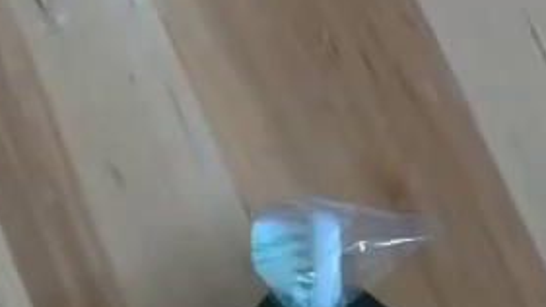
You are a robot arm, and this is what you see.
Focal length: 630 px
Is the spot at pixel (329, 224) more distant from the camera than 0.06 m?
Yep.
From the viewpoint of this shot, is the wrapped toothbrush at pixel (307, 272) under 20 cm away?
Yep.
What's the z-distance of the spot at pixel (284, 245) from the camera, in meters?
0.104
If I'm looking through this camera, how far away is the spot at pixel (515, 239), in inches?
4.2
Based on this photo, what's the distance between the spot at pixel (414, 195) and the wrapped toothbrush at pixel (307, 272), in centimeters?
2.6
